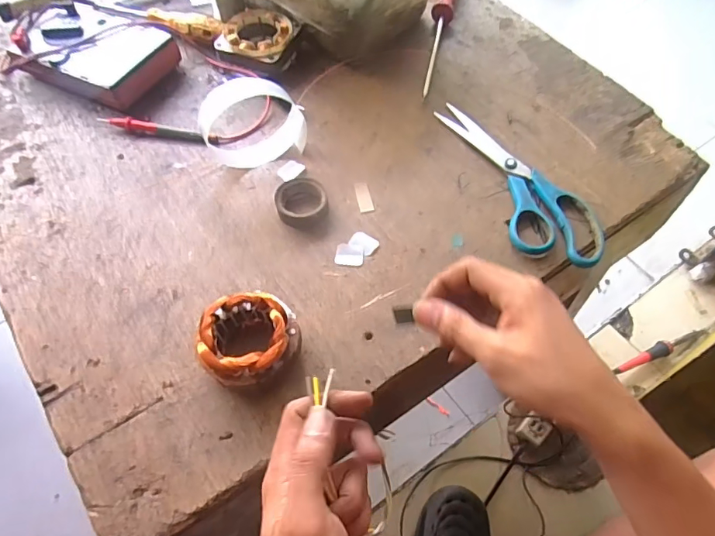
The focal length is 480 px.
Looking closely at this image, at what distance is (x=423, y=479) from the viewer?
781 mm

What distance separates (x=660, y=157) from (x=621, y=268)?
782 mm

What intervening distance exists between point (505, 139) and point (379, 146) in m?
0.13

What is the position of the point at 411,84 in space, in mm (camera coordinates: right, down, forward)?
(63, -206, 567)

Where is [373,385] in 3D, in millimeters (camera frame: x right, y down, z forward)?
(13, 92, 371)

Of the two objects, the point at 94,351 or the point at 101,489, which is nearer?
the point at 101,489

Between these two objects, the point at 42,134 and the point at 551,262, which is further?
the point at 42,134

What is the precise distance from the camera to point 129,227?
46.8 centimetres

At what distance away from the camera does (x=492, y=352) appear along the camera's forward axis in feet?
0.95

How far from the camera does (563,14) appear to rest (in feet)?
7.03

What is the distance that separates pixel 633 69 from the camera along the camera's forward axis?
2.00m

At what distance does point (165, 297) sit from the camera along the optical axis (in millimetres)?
424

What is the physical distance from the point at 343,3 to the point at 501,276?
0.35 metres

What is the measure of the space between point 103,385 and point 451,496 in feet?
1.74

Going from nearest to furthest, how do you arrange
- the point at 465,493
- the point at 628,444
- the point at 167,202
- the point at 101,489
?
the point at 628,444 < the point at 101,489 < the point at 167,202 < the point at 465,493

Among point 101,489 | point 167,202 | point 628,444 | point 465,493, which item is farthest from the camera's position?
point 465,493

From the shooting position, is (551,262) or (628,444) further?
(551,262)

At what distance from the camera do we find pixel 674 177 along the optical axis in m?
0.48

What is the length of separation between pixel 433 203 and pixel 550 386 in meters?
0.24

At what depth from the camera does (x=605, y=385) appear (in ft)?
0.88

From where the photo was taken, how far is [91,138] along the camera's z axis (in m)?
0.53

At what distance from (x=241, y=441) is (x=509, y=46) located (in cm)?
54.2

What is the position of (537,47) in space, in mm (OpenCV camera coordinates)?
(222, -267, 604)
